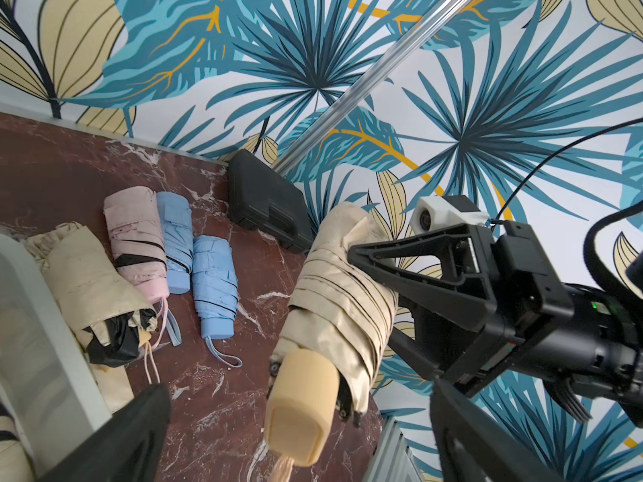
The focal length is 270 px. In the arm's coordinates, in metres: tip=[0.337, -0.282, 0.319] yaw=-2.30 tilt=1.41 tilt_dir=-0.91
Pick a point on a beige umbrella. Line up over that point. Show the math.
Beige umbrella: pixel (333, 292)
Where the gripper would land: below the image
Gap right in the image ≈ 0.036 m
Gap up in the image ≈ 0.065 m
Image right, in the arm's axes = (cos(yaw), sin(yaw)) = (cos(-2.30), sin(-2.30)) = (-0.666, -0.746)
Image up, in the arm's axes = (-sin(yaw), cos(yaw)) = (0.746, -0.666)
Move = gap right · image right + gap up · image up = 0.036 · (-0.666, -0.746) + 0.065 · (0.746, -0.666) = (0.025, -0.070) m
Target = tip + move = (0.337, -0.282) + (0.025, -0.070) = (0.362, -0.352) m
Distance to move = √(0.025² + (-0.070)²) = 0.074 m
Lined up before moving (within 0.02 m)? 0.074 ≥ 0.02, so no
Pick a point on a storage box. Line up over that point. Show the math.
Storage box: pixel (29, 300)
Where the gripper would land: below the image
Gap right in the image ≈ -0.087 m
Gap up in the image ≈ 0.069 m
Image right, in the arm's axes = (cos(yaw), sin(yaw)) = (cos(-2.30), sin(-2.30)) = (-0.666, -0.746)
Image up, in the arm's axes = (-sin(yaw), cos(yaw)) = (0.746, -0.666)
Move = gap right · image right + gap up · image up = -0.087 · (-0.666, -0.746) + 0.069 · (0.746, -0.666) = (0.109, 0.019) m
Target = tip + move = (0.337, -0.282) + (0.109, 0.019) = (0.446, -0.263) m
Distance to move = √(0.109² + 0.019²) = 0.111 m
Lined up before moving (within 0.02 m)? 0.111 ≥ 0.02, so no
